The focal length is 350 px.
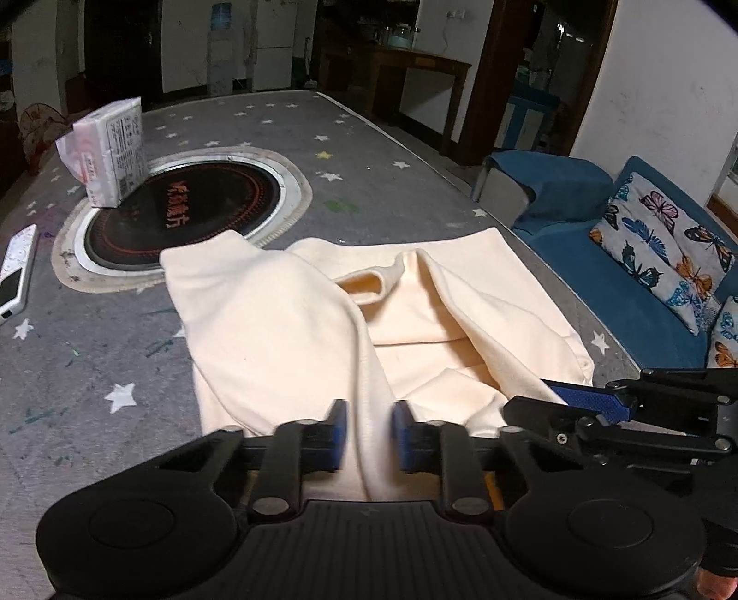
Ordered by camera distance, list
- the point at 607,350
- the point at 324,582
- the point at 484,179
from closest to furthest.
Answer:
the point at 324,582 < the point at 607,350 < the point at 484,179

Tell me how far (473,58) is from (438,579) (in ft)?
8.584

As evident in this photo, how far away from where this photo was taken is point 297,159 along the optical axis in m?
0.419

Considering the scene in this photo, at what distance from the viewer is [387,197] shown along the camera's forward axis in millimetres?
369

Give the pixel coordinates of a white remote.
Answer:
(16,273)

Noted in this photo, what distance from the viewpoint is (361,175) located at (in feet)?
1.319

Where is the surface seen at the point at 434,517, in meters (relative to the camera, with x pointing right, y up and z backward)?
(0.012, -0.037, -0.058)

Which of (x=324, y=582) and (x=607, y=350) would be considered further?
(x=607, y=350)

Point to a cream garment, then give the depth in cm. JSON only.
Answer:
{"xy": [286, 333], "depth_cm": 18.8}

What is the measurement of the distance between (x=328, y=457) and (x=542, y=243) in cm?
108.9

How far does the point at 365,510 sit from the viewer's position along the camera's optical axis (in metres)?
0.060

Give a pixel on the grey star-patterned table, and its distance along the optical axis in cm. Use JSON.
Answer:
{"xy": [92, 351], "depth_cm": 18.6}

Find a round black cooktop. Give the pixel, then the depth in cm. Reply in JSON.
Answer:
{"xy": [185, 213], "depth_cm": 31.4}

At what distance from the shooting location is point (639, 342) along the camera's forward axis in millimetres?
771

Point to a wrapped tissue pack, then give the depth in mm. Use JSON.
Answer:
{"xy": [109, 153], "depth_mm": 264}

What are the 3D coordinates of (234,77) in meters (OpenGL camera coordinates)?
(-1.735, 3.140, -3.260)

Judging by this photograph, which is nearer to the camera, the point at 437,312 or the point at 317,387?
the point at 317,387

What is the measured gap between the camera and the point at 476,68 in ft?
5.821

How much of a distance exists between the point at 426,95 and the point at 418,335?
2781mm

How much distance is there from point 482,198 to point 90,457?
50.24 inches

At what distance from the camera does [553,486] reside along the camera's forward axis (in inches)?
2.38

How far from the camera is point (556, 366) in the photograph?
204 mm
